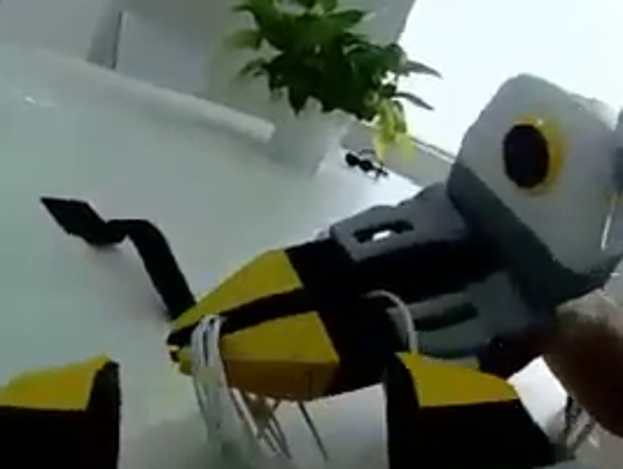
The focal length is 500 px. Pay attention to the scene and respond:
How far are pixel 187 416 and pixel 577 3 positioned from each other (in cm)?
257.6

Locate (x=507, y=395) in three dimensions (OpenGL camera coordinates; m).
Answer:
(0.041, -0.035, -0.094)

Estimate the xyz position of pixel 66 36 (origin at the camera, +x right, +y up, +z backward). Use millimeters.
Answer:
(-1451, 1147, -2491)

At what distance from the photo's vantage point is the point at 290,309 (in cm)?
16.8

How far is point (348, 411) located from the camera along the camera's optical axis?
0.734ft

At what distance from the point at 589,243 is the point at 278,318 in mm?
110

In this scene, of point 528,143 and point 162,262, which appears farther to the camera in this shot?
point 162,262

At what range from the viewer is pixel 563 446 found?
0.26 m

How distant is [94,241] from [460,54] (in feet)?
8.04

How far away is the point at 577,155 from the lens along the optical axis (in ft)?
0.48

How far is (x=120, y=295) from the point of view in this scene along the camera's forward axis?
22.5 cm

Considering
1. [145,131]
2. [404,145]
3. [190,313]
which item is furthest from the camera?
[404,145]

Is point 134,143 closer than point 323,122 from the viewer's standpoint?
Yes

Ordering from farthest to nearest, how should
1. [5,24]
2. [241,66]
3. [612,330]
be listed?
[241,66] → [5,24] → [612,330]

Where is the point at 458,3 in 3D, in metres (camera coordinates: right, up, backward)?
(0.821, 1.180, -2.336)

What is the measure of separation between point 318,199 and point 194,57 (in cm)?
114.3

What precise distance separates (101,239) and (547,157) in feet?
0.75

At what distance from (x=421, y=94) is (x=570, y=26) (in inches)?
34.62

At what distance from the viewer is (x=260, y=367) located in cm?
14.5

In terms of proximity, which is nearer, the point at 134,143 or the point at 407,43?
the point at 134,143

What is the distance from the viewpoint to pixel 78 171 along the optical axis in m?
0.35

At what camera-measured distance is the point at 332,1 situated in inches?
37.98

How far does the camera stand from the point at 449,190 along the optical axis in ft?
0.69
